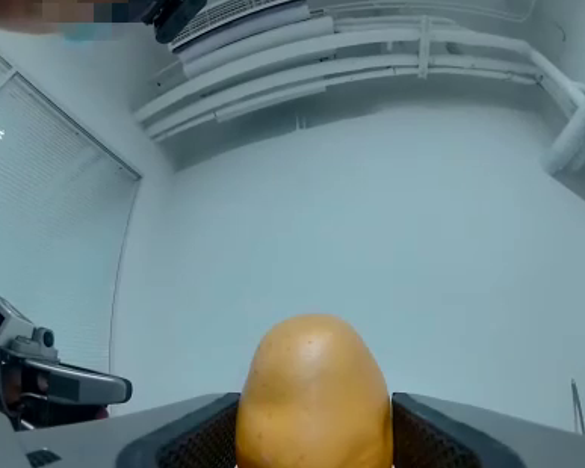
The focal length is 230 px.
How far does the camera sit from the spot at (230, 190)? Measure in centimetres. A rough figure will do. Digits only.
164

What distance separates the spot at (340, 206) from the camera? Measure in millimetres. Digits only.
1309

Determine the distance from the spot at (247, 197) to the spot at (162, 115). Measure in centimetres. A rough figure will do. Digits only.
102

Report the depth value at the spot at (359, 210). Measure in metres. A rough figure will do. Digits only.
1.26

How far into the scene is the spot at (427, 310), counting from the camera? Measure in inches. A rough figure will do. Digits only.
36

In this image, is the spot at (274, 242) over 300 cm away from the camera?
nope

